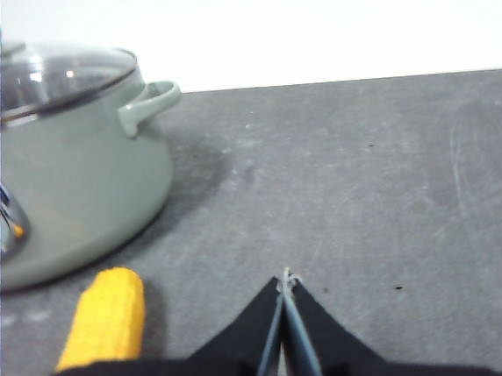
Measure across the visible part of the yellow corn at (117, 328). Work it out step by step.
Real span ≈ 4.5 cm
Endpoints: (75, 314), (141, 336)
Apparent span = √((141 - 75)² + (336 - 314)²) = 70 px
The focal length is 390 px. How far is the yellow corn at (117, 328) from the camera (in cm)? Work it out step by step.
Depth = focal length · real span / apparent span = 390 · 4.5 / 70 = 25.1 cm
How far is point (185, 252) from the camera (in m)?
0.346
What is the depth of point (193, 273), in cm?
32.3
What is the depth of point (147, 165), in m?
0.343
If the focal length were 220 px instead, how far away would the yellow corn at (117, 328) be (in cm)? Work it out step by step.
Depth = focal length · real span / apparent span = 220 · 4.5 / 70 = 14.1 cm
